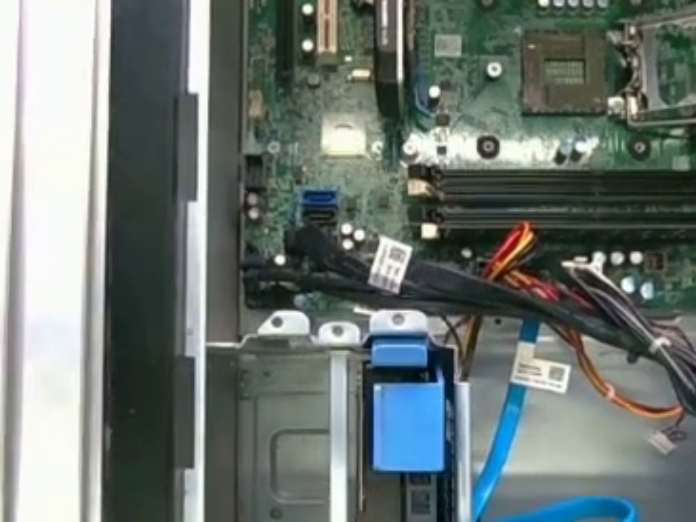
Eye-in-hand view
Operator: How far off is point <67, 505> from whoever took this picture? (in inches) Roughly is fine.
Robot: 15 inches
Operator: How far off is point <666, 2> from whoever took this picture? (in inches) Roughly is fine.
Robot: 15 inches
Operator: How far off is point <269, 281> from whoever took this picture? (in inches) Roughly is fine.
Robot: 13 inches
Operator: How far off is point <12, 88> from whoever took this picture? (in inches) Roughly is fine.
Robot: 16 inches
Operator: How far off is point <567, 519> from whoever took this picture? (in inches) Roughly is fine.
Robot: 10 inches
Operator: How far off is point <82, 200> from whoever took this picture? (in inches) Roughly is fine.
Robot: 16 inches
